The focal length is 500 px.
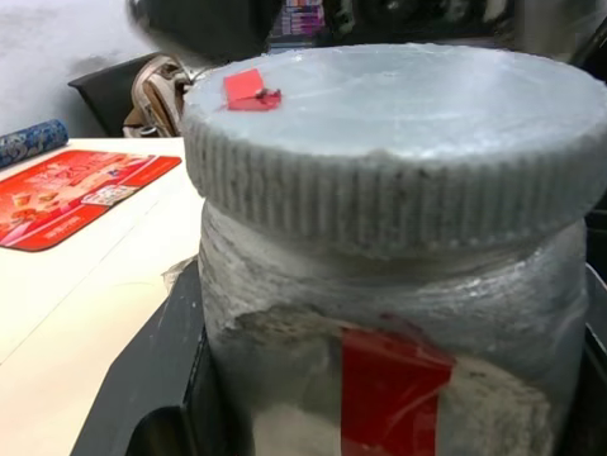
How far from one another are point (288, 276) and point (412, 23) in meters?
0.106

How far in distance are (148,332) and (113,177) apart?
0.674 m

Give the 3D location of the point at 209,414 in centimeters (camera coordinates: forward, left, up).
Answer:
(6.5, 1.2, -2.4)

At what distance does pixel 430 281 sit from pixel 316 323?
0.044 ft

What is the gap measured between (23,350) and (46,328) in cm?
2.5

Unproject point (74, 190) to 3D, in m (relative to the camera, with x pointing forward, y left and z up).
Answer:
(0.655, 0.301, 0.049)

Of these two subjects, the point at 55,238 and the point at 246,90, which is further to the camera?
the point at 55,238

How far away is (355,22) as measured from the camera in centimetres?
13.8

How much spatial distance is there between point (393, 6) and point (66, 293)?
395 mm

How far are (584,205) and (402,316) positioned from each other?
24 millimetres

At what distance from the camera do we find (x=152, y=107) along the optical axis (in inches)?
41.07

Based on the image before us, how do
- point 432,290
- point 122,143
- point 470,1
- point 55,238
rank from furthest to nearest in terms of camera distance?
point 122,143 > point 55,238 > point 470,1 > point 432,290

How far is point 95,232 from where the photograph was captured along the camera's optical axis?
0.539 metres

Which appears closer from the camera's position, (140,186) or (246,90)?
(246,90)

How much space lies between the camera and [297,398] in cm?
6.1

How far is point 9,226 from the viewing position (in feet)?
1.860

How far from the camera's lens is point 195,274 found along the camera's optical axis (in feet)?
0.255

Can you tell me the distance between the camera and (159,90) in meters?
1.075

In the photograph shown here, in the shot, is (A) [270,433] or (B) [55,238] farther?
(B) [55,238]

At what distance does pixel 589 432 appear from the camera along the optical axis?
62 mm

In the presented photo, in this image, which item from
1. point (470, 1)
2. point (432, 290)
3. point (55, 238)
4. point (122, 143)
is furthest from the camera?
point (122, 143)

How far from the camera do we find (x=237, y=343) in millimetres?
62

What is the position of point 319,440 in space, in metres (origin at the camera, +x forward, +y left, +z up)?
(0.062, -0.002, -0.026)
